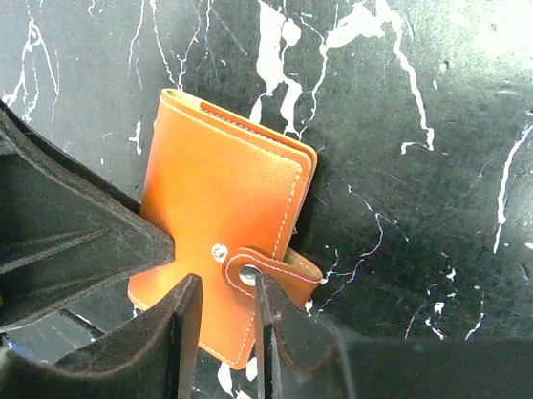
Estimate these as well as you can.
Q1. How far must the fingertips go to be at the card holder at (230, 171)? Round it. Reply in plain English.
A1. 4 centimeters, roughly.

